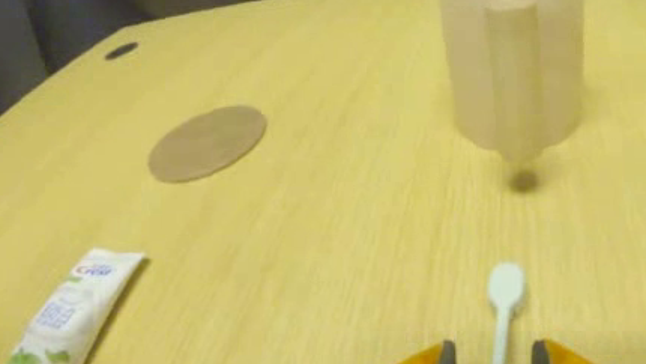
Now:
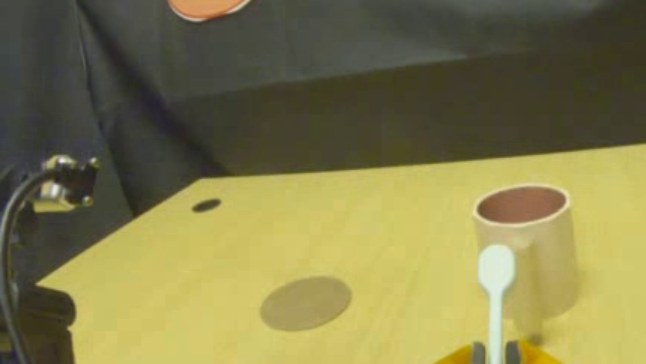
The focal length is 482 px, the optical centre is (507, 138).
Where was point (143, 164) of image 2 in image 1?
[65, 28]
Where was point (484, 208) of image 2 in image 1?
out of view
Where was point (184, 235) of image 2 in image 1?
[88, 87]
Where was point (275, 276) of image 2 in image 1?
[178, 115]
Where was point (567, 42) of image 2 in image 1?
out of view
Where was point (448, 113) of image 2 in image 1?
out of view
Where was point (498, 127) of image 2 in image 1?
out of view
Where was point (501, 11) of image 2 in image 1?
out of view
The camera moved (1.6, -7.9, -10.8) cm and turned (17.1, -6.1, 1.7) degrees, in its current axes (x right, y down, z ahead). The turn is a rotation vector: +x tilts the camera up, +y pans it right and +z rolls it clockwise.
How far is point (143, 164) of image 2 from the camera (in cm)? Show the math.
In image 1: (65, 28)
Lens distortion: too large to triangulate
Depth ≈ 81.6 cm
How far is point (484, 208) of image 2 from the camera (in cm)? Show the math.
In image 1: out of view, so can't triangulate
Depth ≈ 36.7 cm
